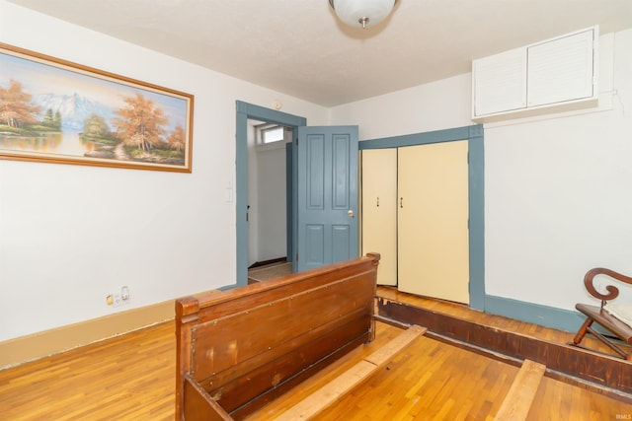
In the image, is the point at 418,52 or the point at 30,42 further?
the point at 418,52

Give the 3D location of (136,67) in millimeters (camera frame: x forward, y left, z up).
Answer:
(2709, 1626, 1299)

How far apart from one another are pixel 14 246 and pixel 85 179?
654mm

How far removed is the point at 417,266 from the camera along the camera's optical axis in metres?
3.71

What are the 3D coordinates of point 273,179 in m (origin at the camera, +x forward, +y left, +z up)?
(5.55, 0.80, 0.57)

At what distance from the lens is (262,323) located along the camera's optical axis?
56.3 inches

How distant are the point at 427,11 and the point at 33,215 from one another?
3274 mm

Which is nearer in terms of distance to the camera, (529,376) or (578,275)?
(529,376)

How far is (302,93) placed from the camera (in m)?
3.93

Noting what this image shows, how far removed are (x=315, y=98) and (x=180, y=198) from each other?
89.8 inches

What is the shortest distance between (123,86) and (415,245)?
136 inches

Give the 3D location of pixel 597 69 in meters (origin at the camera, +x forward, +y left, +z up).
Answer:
(2.38, -2.24, 1.12)

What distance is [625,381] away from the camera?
1421mm

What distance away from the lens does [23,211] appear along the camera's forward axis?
7.11ft

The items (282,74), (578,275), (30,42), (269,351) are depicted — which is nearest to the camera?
(269,351)

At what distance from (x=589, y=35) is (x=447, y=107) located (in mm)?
1266

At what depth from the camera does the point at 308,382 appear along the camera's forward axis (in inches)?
76.5

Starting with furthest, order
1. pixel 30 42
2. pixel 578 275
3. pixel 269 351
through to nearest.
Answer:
pixel 578 275 > pixel 30 42 > pixel 269 351

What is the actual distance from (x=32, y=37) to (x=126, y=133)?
843 mm

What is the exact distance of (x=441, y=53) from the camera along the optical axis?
9.37 feet

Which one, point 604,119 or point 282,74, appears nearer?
point 604,119

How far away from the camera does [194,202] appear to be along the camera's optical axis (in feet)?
10.2

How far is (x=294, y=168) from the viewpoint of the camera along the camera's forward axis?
4211mm
